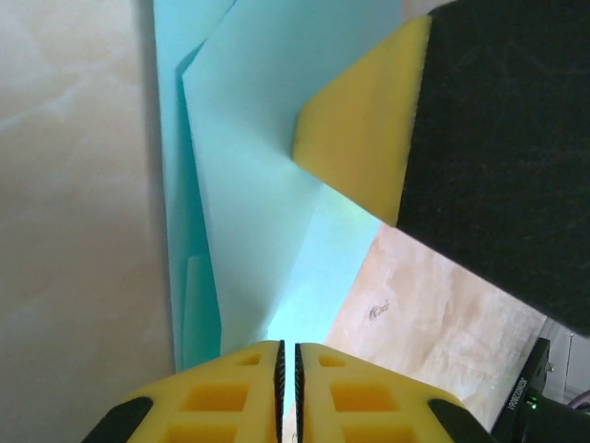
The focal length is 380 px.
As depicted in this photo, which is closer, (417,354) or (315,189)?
(315,189)

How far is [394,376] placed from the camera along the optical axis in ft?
0.24

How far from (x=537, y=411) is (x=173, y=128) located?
0.42m

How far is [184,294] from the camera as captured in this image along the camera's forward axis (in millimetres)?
86

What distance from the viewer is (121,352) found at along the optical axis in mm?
77

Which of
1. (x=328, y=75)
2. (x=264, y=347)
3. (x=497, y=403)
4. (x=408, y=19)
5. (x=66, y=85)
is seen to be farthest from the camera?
(x=497, y=403)

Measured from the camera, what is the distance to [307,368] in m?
0.08

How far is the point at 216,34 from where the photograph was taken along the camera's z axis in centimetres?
8.2

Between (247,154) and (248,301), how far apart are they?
3.8 cm

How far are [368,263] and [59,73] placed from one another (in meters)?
0.11

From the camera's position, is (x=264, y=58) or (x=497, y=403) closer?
(x=264, y=58)

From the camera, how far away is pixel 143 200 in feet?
0.25

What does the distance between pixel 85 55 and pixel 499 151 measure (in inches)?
2.77

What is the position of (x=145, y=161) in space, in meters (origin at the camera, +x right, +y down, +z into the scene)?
(-0.030, -0.012, 0.075)

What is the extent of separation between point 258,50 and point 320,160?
32mm

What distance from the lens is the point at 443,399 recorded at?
0.06 meters

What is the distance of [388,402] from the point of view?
0.07 meters

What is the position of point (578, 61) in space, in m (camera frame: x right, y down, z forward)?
(0.038, -0.021, 0.050)

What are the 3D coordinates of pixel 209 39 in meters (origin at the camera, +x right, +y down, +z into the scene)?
(-0.019, -0.040, 0.081)

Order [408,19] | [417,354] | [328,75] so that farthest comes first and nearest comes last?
[417,354] → [408,19] → [328,75]

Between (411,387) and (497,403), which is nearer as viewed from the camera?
(411,387)

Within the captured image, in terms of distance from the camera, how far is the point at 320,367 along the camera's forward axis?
0.248 ft
